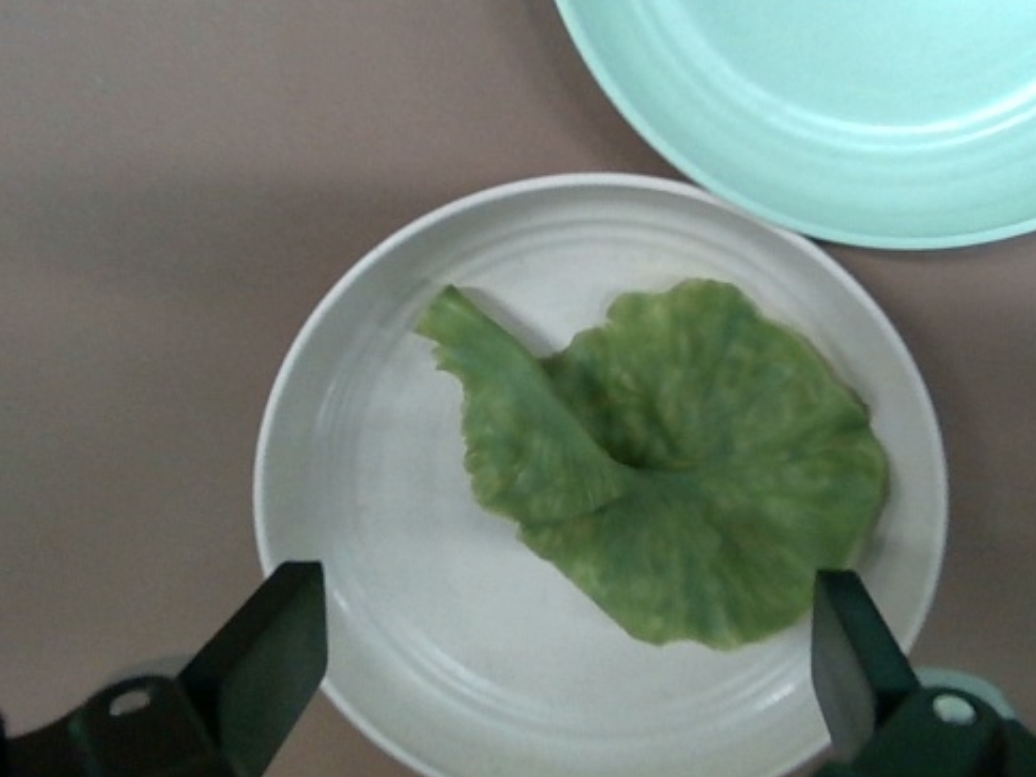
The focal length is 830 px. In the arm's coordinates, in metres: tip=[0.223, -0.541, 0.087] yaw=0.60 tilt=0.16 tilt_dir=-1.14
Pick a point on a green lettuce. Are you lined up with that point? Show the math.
Green lettuce: at (686, 456)
Going straight down, the gripper lands at: (591, 460)
Offset right in the image ≈ 0.027 m
Offset up in the image ≈ -0.004 m
Image right, in the arm's axes = (cos(yaw), sin(yaw)) = (cos(0.60), sin(0.60)) = (0.825, 0.565)
Image up, in the arm's axes = (-sin(yaw), cos(yaw)) = (-0.565, 0.825)
Move = offset right × image right + offset up × image up = 0.027 × (0.825, 0.565) + (-0.004) × (-0.565, 0.825) = (0.025, 0.012) m
New position = tip + move = (0.223, -0.541) + (0.025, 0.012) = (0.248, -0.529) m
Distance to move = √(0.025² + 0.012²) = 0.028 m
Lined up (within 0.02 m)? 0.028 ≥ 0.02, so no
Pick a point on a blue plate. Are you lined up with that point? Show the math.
Blue plate: at (908, 7)
Going straight down, the gripper lands at: (591, 460)
Offset right in the image ≈ 0.085 m
Offset up in the image ≈ 0.119 m
Image right, in the arm's axes = (cos(yaw), sin(yaw)) = (cos(0.60), sin(0.60)) = (0.825, 0.565)
Image up, in the arm's axes = (-sin(yaw), cos(yaw)) = (-0.565, 0.825)
Move = offset right × image right + offset up × image up = 0.085 × (0.825, 0.565) + 0.119 × (-0.565, 0.825) = (0.003, 0.146) m
New position = tip + move = (0.223, -0.541) + (0.003, 0.146) = (0.226, -0.395) m
Distance to move = √(0.003² + 0.146²) = 0.146 m
Lined up (within 0.02 m)? 0.146 ≥ 0.02, so no
